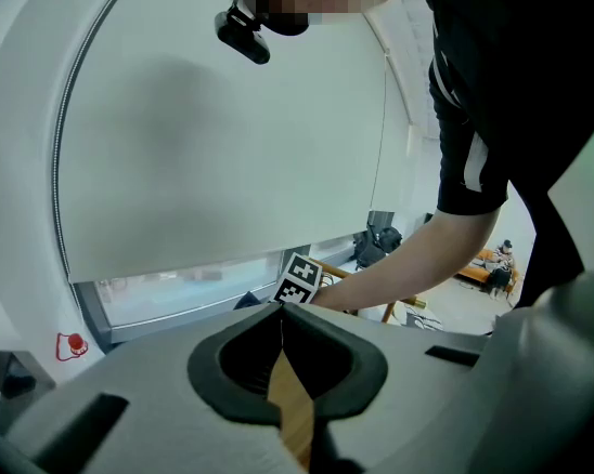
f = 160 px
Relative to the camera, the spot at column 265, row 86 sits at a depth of 37.5 cm.
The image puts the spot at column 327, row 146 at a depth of 68.5 cm.
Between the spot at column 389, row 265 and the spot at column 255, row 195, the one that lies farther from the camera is the spot at column 255, row 195.
